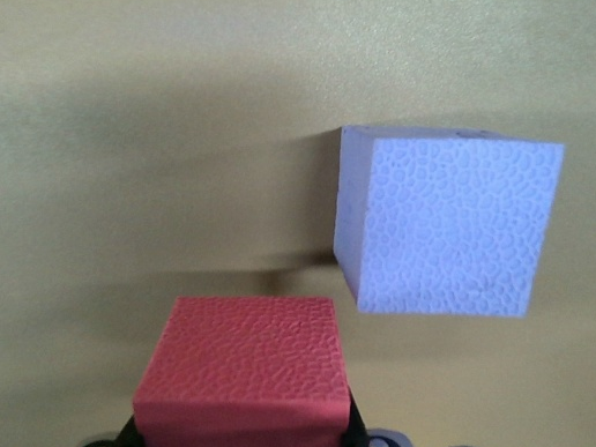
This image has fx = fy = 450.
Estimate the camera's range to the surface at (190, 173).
19.8 cm

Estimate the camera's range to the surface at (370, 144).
14.0 cm

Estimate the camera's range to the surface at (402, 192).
14.0 cm

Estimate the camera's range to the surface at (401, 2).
18.1 cm

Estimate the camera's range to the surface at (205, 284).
21.4 cm

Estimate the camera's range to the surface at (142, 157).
19.5 cm

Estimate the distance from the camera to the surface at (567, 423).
24.4 cm

